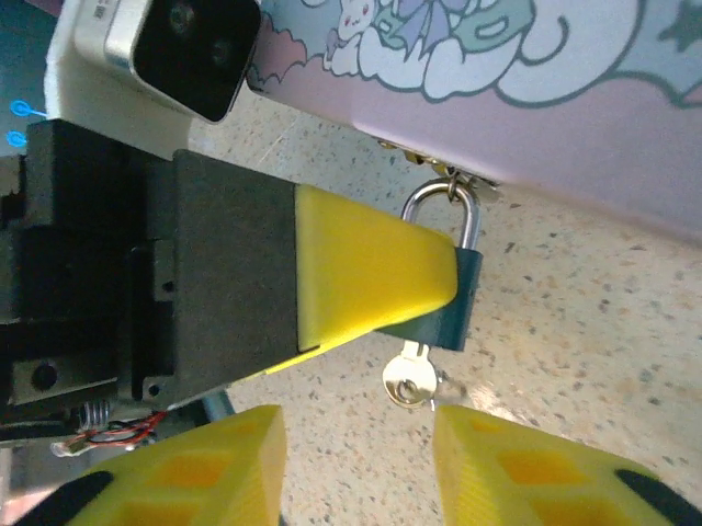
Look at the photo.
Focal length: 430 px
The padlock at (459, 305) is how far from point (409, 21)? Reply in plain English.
Close to 61 mm.

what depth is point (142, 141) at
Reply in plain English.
That's 131 mm.

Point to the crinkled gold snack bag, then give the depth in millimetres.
This photo doesn't show any crinkled gold snack bag.

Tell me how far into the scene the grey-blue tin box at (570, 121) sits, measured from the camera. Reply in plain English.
60 mm from the camera.

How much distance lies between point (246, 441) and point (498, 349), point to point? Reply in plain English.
Around 100 mm, point to point.

